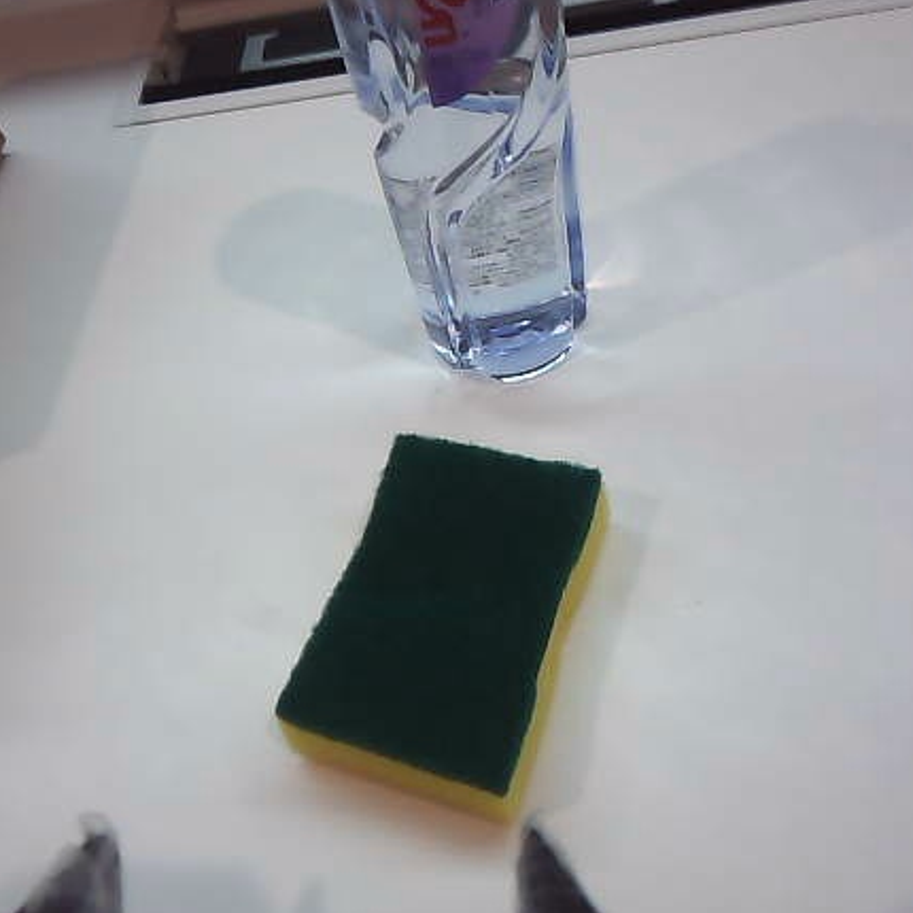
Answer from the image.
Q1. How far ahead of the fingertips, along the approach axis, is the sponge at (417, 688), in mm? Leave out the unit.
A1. 131

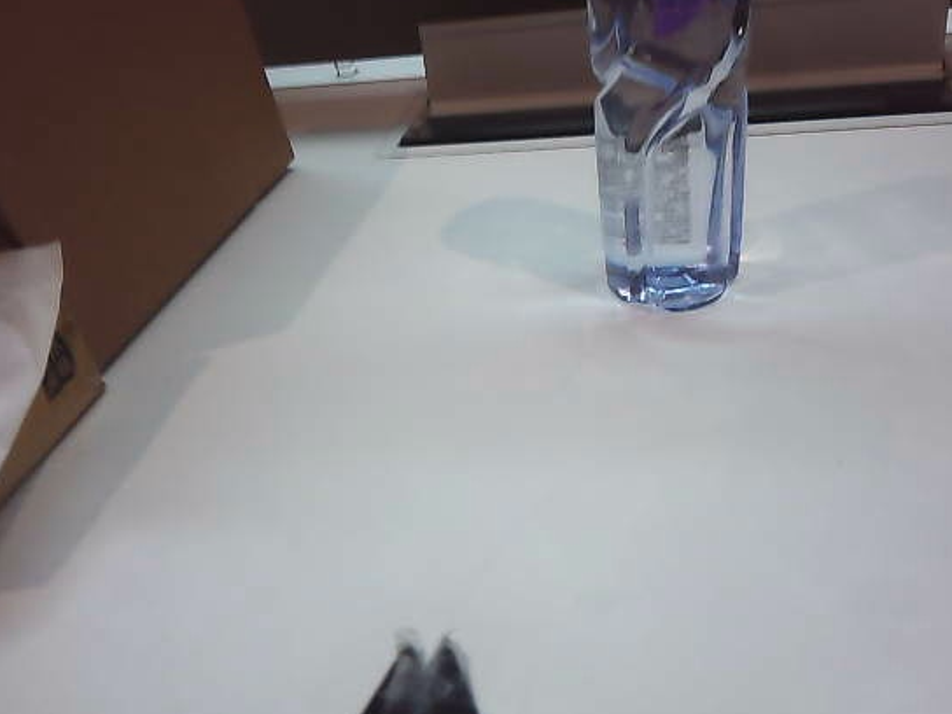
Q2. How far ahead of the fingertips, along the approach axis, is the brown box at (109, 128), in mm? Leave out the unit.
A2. 314

